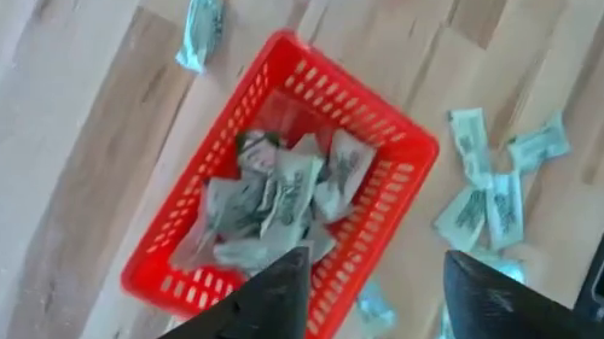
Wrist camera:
### alignment move for the red basket located at (291, 70)?
Go 4.3 centimeters left and 5.0 centimeters up.

### In the approach direction, what's the distance between the fingertips and the red basket located at (291, 70)?
14.2 centimeters forward.

